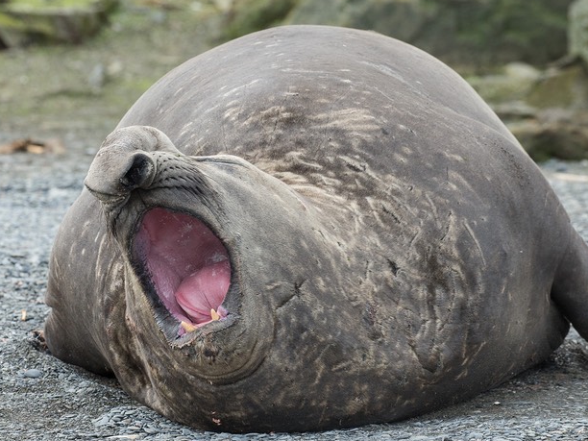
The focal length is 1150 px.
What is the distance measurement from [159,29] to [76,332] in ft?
43.4

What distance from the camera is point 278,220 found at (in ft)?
10.8

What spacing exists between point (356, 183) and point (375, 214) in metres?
0.14

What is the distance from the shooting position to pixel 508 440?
339 cm

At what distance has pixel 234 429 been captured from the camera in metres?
3.48

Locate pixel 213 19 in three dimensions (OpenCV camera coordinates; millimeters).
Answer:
(-1225, -3065, 17508)

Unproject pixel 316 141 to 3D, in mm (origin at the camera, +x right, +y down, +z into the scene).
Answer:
(77, -267, 3891)

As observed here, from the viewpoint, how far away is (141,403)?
3.97 m

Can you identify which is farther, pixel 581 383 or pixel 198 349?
pixel 581 383

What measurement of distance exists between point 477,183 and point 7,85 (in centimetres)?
1147

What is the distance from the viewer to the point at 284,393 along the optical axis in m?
3.36

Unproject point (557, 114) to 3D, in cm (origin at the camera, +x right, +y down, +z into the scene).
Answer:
(258, -103, 1125)

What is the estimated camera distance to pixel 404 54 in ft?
15.5

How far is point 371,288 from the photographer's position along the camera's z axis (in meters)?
3.49

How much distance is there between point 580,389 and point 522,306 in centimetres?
45

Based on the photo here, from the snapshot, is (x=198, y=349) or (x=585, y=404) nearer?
(x=198, y=349)

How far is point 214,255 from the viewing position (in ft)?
10.8

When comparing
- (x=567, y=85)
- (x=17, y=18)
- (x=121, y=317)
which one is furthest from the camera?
(x=17, y=18)

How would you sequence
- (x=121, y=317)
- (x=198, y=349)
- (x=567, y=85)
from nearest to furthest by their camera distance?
(x=198, y=349), (x=121, y=317), (x=567, y=85)

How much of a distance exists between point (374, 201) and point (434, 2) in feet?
36.4

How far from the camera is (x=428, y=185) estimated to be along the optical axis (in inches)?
149

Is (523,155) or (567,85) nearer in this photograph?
(523,155)

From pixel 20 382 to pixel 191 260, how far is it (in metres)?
1.39
